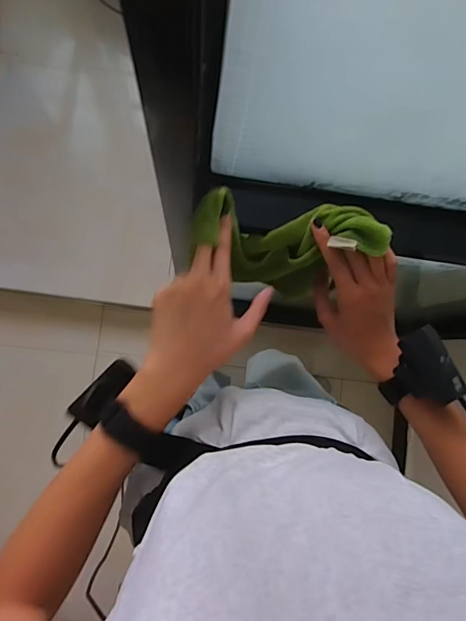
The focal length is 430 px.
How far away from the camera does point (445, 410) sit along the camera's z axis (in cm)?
39.7

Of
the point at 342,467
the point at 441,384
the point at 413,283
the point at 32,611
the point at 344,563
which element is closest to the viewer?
the point at 344,563

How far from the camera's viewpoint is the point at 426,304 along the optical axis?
49.43 inches

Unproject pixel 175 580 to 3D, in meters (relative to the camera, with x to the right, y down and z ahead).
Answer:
(-0.030, 0.139, 0.220)

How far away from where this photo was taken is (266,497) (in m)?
0.258

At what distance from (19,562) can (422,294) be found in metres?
1.242

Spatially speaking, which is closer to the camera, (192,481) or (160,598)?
(160,598)

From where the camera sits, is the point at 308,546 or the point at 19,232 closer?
the point at 308,546

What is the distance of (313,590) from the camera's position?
7.93 inches

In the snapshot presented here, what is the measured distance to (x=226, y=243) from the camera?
0.398 m

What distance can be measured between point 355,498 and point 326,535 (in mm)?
31

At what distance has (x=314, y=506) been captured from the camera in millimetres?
244

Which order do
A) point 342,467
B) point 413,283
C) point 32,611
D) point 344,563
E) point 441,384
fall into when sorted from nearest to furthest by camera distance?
point 344,563 → point 342,467 → point 32,611 → point 441,384 → point 413,283

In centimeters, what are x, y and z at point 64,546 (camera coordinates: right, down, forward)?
(-13.3, 18.7, 33.8)

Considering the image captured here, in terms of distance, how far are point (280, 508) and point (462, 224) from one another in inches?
45.53

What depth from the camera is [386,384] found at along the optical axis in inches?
17.15

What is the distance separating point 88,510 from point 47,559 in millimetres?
42

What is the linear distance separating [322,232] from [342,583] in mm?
293

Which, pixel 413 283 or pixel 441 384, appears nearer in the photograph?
pixel 441 384

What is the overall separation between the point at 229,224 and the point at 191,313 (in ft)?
0.327

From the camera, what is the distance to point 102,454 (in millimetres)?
356

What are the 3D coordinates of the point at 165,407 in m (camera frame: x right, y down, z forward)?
(-0.057, 0.082, 0.361)

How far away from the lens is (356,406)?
53.02 inches
